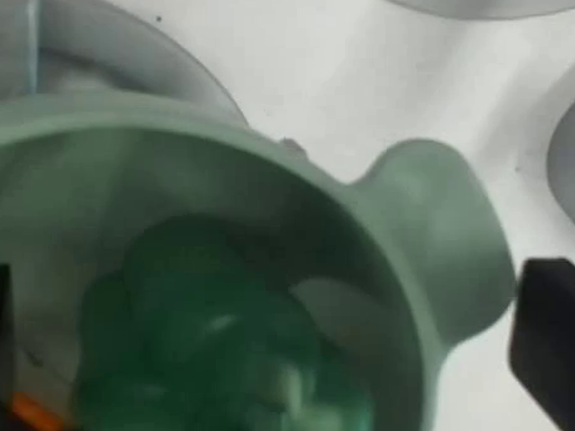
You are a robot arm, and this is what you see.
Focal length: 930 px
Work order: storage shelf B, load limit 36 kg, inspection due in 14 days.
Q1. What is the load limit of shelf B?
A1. 36 kg

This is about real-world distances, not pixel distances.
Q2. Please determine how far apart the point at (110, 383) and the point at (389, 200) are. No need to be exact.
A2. 6 centimeters

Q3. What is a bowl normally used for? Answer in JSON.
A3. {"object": "bowl", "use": "holding or serving food"}

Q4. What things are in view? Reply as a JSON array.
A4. ["pale green bowl with a tab handle", "shiny dark green lumpy object", "small orange item", "grey rounded objects", "white surface", "black gripper tips"]

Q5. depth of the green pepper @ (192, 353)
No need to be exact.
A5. 15 centimeters

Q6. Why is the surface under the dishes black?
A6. The surface isn't black; it is white.

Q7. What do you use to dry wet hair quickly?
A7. A hair dryer

